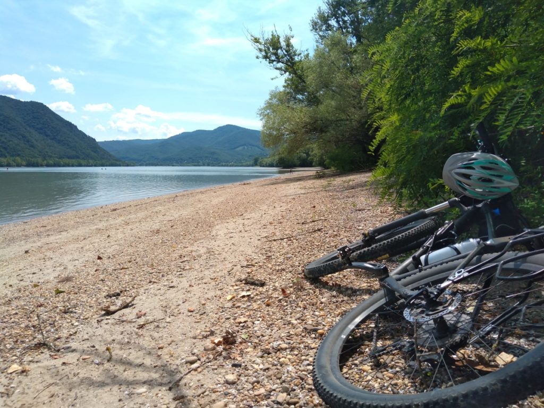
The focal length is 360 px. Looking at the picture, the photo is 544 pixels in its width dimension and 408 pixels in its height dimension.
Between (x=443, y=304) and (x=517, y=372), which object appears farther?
(x=443, y=304)

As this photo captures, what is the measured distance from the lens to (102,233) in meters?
11.8

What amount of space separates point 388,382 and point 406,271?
46.8 inches

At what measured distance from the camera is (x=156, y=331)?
3662mm

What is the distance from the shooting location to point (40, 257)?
8.92 m

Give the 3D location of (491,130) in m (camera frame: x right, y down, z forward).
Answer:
(2.25, -0.75, 3.64)

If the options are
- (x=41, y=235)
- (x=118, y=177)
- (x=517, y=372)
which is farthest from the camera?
(x=118, y=177)

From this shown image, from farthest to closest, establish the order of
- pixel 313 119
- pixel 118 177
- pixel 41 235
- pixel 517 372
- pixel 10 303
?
pixel 118 177 > pixel 313 119 > pixel 41 235 > pixel 10 303 > pixel 517 372

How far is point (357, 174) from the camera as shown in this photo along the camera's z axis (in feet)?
74.5

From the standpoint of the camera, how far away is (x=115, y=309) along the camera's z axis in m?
4.41

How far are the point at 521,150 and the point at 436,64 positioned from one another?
124 cm

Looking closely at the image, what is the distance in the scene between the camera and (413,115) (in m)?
4.14

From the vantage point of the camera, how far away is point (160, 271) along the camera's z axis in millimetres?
5938

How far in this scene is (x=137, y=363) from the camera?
3.09 meters

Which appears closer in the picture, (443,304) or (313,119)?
(443,304)

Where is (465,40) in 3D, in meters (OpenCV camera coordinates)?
(1.85, -1.57, 3.40)

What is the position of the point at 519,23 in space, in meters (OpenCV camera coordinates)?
(2.03, -1.48, 2.93)

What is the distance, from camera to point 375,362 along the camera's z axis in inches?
93.4

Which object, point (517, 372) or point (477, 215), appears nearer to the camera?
point (517, 372)

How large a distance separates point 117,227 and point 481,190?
12.5 meters

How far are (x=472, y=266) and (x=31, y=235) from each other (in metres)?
15.9

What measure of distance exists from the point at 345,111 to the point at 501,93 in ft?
66.5

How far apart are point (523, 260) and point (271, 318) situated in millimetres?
2237
